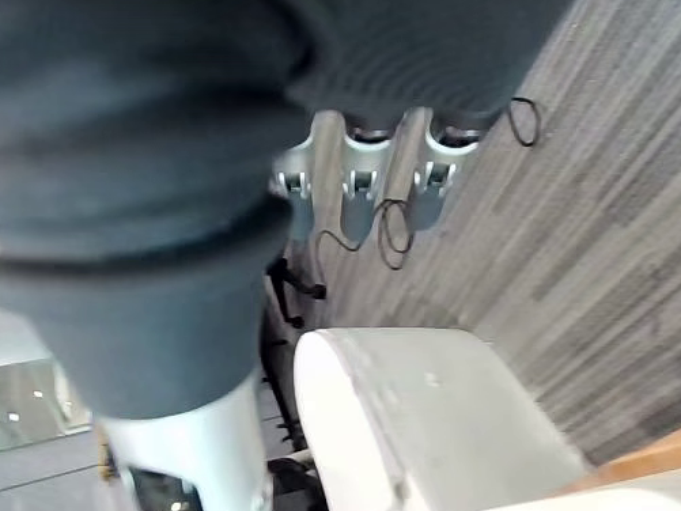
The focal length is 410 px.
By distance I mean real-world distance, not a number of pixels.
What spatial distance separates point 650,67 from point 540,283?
1.273 feet

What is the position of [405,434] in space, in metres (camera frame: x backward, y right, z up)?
(-0.705, 0.117, -0.321)

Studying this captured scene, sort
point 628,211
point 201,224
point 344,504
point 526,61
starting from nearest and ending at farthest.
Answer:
point 201,224, point 526,61, point 628,211, point 344,504

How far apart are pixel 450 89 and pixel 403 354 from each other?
0.82 metres

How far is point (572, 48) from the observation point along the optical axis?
72.4cm

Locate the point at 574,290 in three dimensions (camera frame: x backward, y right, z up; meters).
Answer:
(-0.752, 0.435, -0.065)

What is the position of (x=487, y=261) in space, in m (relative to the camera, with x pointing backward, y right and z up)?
(-0.932, 0.335, -0.015)

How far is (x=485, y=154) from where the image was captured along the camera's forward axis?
910mm

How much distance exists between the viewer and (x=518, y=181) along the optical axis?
2.762ft

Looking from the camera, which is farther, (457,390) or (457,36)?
(457,390)

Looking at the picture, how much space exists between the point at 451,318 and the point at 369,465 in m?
0.48

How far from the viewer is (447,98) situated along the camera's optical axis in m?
0.07

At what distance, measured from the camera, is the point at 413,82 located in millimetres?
70

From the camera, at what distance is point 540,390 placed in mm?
831

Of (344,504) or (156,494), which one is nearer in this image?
(156,494)

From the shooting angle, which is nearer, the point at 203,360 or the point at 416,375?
the point at 203,360

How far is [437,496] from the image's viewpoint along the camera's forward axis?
2.088 ft

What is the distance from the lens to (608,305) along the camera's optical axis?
70.1 centimetres

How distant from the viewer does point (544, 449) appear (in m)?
0.77

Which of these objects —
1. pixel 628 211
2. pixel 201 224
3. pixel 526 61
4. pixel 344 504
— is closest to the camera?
pixel 201 224

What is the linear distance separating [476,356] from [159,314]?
3.122 feet

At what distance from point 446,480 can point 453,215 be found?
60.6 centimetres

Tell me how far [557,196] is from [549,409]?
0.43 meters
